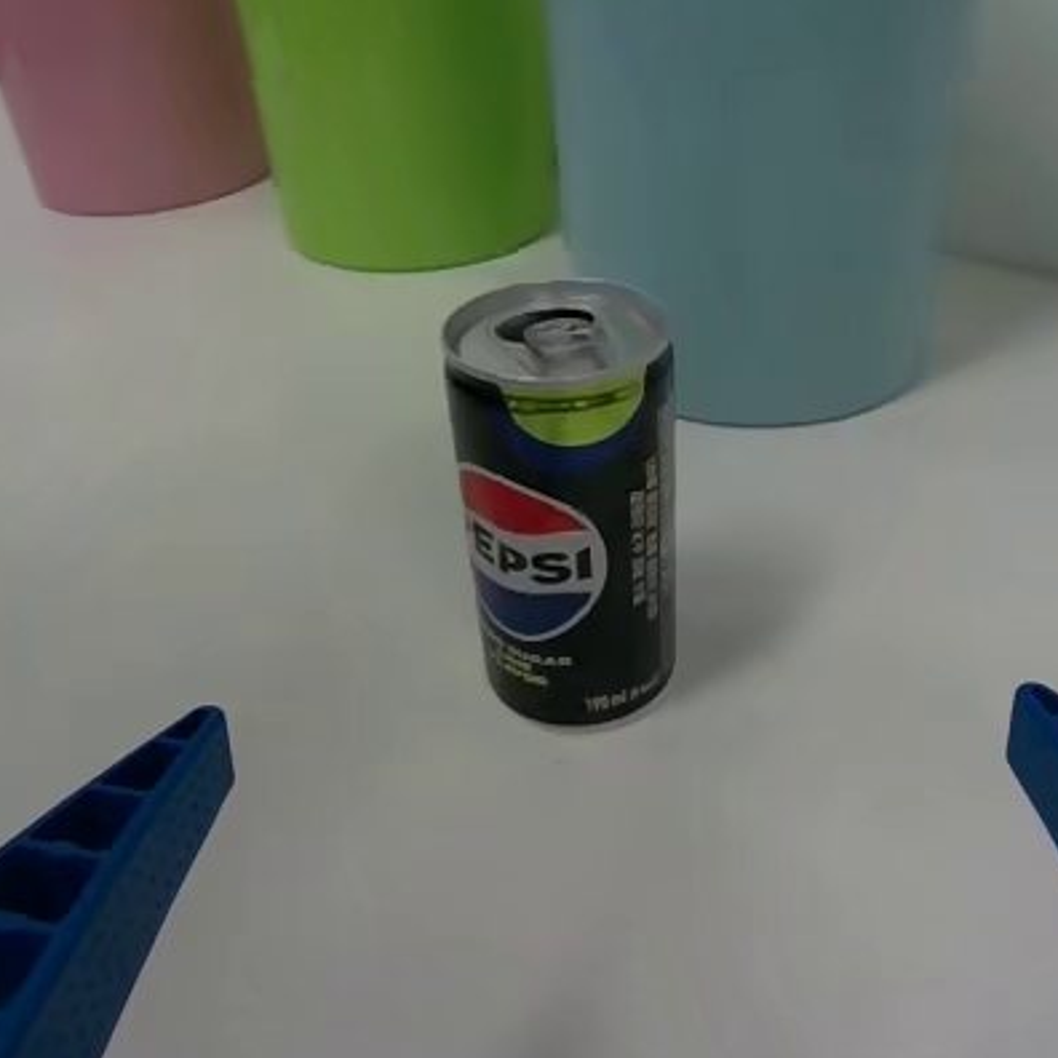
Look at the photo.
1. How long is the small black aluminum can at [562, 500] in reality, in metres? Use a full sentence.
The actual length of the small black aluminum can at [562, 500] is close to 0.11 metres.
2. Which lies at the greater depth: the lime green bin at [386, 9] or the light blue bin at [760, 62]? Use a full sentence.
Between the lime green bin at [386, 9] and the light blue bin at [760, 62], the more distant from the lens is the lime green bin.
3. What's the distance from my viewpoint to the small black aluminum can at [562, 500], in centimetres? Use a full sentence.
The distance between the lens and the small black aluminum can at [562, 500] is 23 centimetres.
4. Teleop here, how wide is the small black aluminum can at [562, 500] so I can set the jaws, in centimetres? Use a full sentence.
The real-world width of the small black aluminum can at [562, 500] is close to 5 centimetres.
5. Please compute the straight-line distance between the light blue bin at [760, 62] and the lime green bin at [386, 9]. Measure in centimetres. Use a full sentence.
Taking depth into account, the light blue bin at [760, 62] and the lime green bin at [386, 9] are 22 centimetres apart.
